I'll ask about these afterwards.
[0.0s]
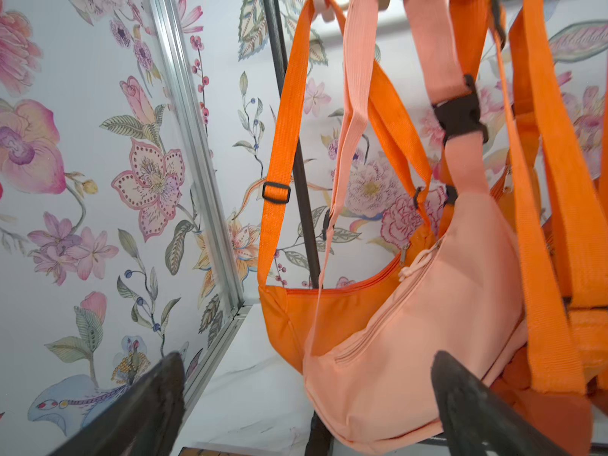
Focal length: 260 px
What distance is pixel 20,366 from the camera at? About 28.1 cm.
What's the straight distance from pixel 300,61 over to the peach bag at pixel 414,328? About 29.3 cm.
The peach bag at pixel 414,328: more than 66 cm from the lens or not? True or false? False.
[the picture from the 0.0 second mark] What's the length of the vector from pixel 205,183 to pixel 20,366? About 36.0 cm.
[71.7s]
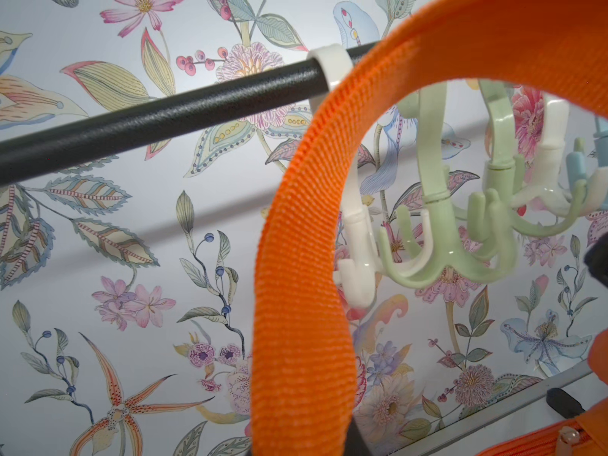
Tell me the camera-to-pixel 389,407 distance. About 47.1 cm.
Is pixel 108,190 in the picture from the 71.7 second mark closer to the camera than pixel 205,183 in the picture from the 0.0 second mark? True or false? True.
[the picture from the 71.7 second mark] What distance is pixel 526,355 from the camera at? About 52.5 cm.
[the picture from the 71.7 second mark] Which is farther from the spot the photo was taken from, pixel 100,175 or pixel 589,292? Pixel 589,292.
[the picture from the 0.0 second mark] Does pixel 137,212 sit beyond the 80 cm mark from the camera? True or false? False.
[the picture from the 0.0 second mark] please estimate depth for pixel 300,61 About 25.5 cm.
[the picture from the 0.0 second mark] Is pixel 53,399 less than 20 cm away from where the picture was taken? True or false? False.
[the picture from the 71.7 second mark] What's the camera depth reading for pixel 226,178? About 33.5 cm.
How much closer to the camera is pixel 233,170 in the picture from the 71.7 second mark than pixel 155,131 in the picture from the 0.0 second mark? 12.1 cm.
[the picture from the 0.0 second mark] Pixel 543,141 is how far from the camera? About 20.1 cm.
